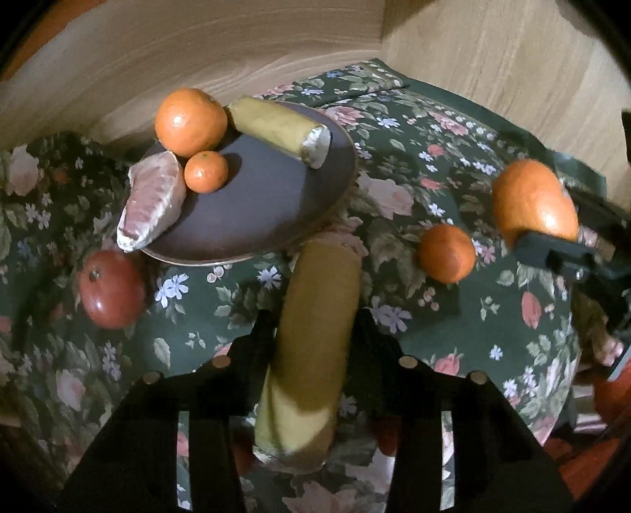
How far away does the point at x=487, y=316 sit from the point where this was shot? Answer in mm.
127 mm

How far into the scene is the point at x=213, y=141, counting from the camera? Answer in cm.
17.1 cm

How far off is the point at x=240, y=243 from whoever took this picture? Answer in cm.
14.0 cm

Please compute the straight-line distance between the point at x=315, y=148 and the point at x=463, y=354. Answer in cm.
16.7 cm

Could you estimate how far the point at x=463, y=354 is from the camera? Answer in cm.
11.7 cm

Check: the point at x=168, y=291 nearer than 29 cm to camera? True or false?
true

